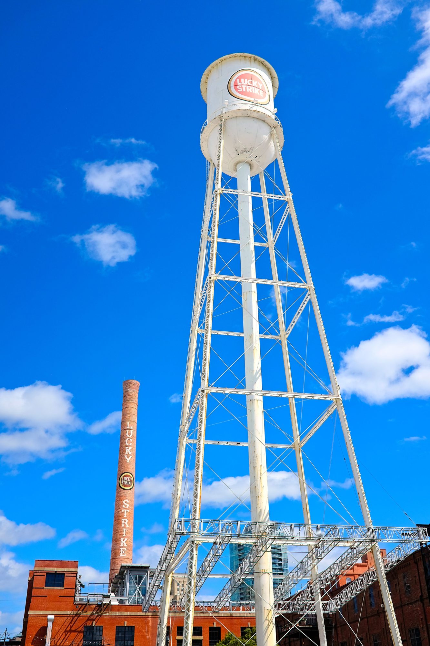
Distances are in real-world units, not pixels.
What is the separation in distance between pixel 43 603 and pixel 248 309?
2774 cm

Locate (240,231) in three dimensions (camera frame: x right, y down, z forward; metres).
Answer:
(1.03, -3.68, 24.83)

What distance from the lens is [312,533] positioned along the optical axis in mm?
18891

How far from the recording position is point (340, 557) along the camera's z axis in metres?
20.3

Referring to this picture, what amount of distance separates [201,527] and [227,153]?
1541 cm

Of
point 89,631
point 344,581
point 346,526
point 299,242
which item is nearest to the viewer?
point 346,526

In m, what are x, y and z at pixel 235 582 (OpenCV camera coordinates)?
(0.74, 9.18, 21.97)

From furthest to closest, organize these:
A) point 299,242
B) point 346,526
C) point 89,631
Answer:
point 89,631 > point 299,242 > point 346,526

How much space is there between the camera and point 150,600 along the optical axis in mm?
31766

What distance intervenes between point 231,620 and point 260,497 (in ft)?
85.3

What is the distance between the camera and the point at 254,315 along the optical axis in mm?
23156

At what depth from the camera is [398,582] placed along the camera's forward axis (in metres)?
34.1

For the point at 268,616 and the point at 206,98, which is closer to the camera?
the point at 268,616

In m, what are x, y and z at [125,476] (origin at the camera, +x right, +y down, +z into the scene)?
(-7.26, 12.46, 50.31)

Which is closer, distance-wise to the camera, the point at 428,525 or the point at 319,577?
the point at 319,577

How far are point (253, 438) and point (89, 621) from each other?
83.4 feet

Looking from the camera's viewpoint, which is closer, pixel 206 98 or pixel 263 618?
pixel 263 618

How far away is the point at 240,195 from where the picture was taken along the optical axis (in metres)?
25.5

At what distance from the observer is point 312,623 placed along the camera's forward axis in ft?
130

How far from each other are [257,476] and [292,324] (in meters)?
6.29

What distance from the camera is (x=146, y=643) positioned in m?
39.6

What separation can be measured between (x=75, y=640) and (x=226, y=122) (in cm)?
3256

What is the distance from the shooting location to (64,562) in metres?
41.8
